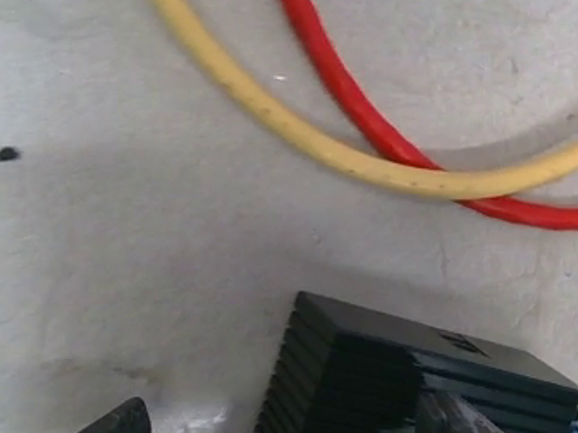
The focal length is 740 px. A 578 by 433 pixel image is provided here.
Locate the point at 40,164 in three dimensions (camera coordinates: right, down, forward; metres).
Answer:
(-0.049, -0.010, 0.152)

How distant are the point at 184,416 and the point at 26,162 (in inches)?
2.55

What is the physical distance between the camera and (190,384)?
0.545ft

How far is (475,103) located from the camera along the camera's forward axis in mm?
173

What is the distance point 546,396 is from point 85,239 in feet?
0.346

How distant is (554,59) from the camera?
17.7 cm

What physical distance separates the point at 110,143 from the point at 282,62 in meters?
0.040

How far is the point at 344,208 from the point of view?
169 mm

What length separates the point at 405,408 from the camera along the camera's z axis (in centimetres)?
15.1

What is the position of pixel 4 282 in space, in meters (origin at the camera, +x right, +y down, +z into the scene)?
(-0.058, 0.014, 0.153)

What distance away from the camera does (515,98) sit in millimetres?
176

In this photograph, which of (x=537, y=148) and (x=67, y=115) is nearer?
(x=67, y=115)

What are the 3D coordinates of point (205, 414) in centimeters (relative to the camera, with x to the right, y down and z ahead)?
(-1.9, 4.6, 16.8)

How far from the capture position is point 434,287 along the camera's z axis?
7.02 inches

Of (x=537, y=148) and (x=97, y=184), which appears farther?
(x=537, y=148)

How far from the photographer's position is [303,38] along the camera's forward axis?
6.24 inches

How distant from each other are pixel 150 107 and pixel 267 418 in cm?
7.2

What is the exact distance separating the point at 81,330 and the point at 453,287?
87 millimetres

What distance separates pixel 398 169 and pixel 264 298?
0.042 metres

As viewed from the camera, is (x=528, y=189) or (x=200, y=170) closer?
(x=200, y=170)

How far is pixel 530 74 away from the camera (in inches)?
6.93
